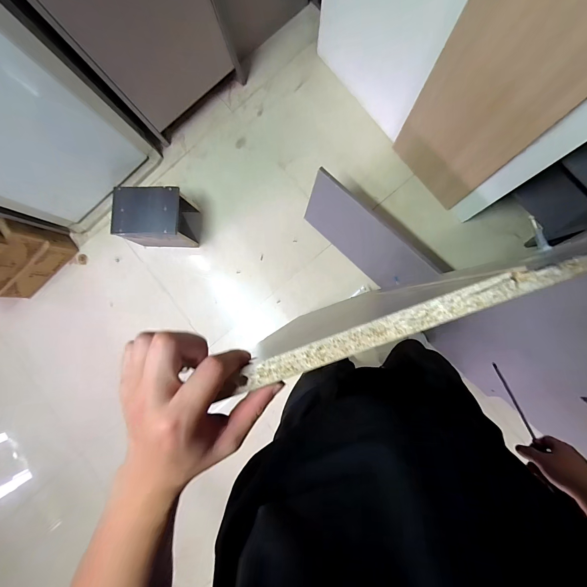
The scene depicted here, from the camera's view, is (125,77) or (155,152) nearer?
(125,77)

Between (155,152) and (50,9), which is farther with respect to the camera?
(155,152)

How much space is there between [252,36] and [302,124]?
0.407 metres

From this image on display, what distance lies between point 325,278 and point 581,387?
2.920ft

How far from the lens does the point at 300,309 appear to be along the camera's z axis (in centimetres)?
130.3

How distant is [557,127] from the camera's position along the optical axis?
771mm

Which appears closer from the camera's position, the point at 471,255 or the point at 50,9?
the point at 50,9

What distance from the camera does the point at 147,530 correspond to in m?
0.233

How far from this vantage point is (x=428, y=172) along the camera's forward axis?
3.974ft

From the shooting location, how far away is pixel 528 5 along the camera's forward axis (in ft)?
2.150

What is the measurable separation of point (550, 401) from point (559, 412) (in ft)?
0.122

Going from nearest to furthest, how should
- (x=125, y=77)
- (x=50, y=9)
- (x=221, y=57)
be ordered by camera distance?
(x=50, y=9) < (x=125, y=77) < (x=221, y=57)

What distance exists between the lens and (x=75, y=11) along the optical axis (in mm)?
878

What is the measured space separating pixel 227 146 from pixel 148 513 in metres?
1.431

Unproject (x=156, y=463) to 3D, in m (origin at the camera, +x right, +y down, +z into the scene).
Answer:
(-0.093, 0.116, 0.206)

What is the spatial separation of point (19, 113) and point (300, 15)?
127.7 cm

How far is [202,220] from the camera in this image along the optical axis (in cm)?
140.5

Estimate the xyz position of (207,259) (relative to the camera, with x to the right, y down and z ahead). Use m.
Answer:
(-0.390, -0.155, 1.370)

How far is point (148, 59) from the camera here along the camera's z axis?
1110 mm

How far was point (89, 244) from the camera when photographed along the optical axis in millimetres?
1392

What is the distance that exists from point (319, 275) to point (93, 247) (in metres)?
1.051

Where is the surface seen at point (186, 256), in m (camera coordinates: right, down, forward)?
(-0.487, -0.168, 1.373)

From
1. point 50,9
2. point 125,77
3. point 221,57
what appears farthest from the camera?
point 221,57
